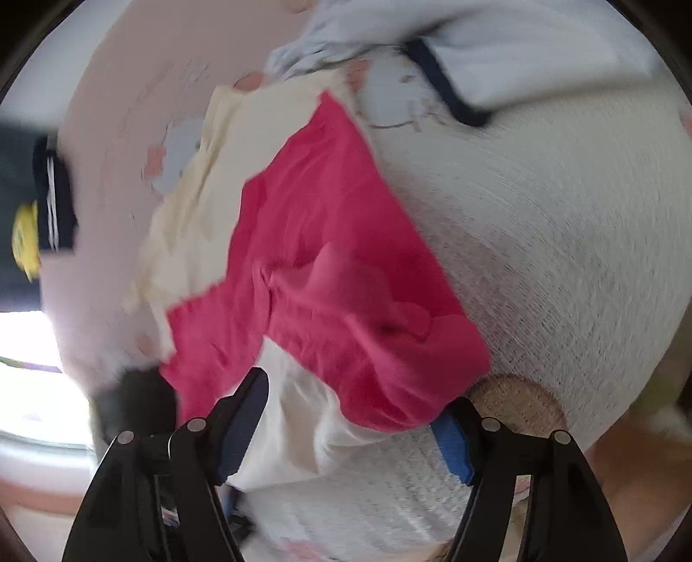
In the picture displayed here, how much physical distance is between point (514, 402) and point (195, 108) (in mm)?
577

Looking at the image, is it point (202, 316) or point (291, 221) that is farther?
point (202, 316)

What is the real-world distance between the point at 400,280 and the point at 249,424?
3.28 inches

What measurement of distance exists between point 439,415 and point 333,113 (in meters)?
0.18

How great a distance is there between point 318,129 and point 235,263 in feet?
0.44

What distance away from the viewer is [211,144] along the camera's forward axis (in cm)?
35.5

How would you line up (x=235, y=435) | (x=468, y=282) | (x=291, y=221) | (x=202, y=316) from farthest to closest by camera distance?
(x=202, y=316)
(x=291, y=221)
(x=468, y=282)
(x=235, y=435)

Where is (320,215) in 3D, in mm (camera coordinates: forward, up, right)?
(150, 48, -15)

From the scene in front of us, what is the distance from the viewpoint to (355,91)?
163 millimetres

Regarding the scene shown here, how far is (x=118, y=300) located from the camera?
17.96 inches

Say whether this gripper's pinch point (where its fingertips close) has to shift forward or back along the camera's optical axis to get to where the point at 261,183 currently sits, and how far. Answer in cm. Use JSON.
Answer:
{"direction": "forward", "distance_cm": 8.5}

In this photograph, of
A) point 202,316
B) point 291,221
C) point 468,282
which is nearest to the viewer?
point 468,282

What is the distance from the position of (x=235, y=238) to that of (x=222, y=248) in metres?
0.05

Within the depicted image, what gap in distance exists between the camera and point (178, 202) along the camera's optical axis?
378 millimetres

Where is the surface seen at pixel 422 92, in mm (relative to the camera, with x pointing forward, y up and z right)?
(121, 124, 46)

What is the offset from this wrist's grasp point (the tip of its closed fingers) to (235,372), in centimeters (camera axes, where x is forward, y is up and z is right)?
(7.5, -2.8, -9.5)

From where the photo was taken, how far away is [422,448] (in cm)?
10.3

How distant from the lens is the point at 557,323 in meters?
0.07

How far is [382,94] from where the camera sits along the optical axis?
14.4cm

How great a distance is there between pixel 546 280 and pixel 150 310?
0.67 m

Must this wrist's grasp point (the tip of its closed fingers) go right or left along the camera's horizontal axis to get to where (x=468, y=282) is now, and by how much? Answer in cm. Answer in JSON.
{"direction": "right", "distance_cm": 4.9}

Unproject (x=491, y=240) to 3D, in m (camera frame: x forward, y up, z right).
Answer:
(0.095, 0.023, 0.059)

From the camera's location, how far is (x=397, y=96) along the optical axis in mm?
135

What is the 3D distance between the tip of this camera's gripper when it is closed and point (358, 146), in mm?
122

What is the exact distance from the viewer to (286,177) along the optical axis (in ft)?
0.62

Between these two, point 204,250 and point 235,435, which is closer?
point 235,435

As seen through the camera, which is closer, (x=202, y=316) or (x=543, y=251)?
(x=543, y=251)
